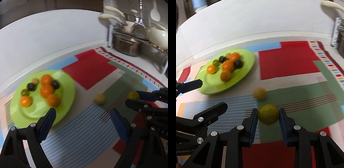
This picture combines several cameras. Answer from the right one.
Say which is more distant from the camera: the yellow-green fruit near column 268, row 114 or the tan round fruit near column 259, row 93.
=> The tan round fruit.
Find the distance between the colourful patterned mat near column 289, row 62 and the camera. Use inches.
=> Approximately 10.0 inches.
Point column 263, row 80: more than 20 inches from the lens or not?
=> No.
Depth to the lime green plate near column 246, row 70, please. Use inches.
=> Approximately 9.2 inches.
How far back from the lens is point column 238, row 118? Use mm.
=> Approximately 165 millimeters.
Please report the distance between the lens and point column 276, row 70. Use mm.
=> Approximately 238 millimeters.
